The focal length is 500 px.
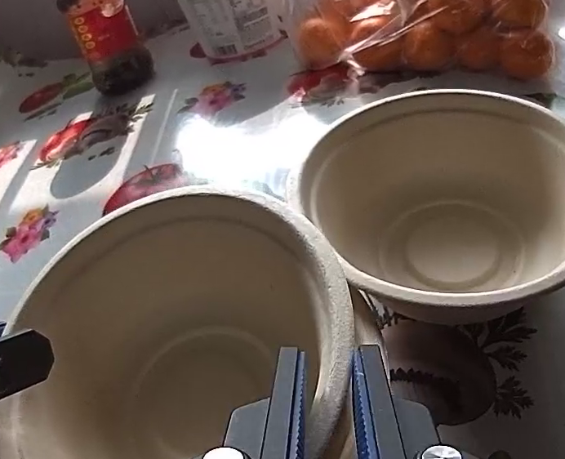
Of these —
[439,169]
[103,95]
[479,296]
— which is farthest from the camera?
[103,95]

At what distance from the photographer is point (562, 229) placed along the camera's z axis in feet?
0.613

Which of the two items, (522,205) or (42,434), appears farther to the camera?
(522,205)

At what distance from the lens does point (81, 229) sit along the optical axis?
32.6cm

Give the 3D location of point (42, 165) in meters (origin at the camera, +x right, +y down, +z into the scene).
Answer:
(-0.221, -0.058, 0.420)

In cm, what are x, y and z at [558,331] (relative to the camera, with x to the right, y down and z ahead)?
(11.1, 4.2, 17.9)

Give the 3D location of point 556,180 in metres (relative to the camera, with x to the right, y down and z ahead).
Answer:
(0.119, -0.022, 0.196)

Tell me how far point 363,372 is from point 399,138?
153 mm

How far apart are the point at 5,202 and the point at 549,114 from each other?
0.412 m

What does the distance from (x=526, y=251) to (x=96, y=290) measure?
18.3 centimetres

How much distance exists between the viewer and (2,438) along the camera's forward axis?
14.1 cm

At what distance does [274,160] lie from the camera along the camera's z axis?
1.039 ft

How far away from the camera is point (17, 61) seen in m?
0.635

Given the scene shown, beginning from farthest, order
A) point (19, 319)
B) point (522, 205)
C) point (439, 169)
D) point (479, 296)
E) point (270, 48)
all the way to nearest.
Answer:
1. point (270, 48)
2. point (439, 169)
3. point (522, 205)
4. point (19, 319)
5. point (479, 296)

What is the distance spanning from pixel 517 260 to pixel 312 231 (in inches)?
4.25

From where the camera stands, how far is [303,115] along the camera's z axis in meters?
0.348

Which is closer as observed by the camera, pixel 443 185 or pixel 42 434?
pixel 42 434

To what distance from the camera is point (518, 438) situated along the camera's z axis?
0.507 feet

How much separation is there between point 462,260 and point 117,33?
39.2 centimetres

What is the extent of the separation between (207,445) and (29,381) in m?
0.068

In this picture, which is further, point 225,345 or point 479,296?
point 225,345

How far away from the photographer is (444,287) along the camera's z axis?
20.7 cm

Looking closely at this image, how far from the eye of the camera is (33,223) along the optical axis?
352mm
